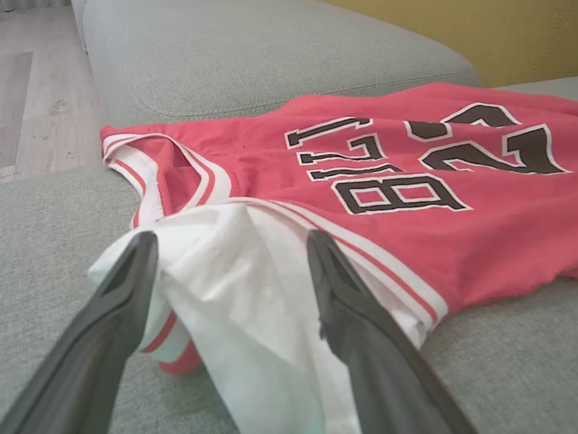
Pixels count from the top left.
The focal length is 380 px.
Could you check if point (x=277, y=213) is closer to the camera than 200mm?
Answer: yes
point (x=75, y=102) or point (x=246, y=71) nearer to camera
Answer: point (x=246, y=71)
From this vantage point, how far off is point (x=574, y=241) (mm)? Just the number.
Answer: 182
